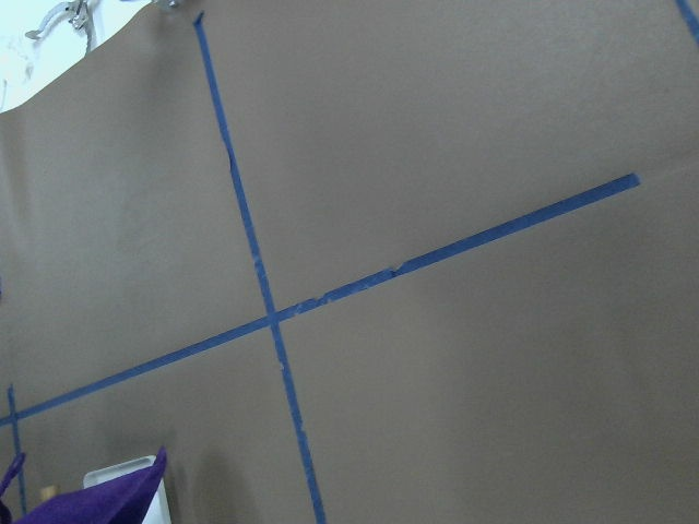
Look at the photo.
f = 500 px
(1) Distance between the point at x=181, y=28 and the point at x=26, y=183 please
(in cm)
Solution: 30.4
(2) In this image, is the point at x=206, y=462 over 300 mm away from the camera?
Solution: Yes.
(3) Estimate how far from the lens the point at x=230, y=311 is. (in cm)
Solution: 50.5
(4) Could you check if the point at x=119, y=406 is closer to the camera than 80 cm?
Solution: Yes.
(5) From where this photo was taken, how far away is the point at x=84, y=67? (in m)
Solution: 0.642
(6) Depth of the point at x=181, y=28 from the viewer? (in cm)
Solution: 57.4
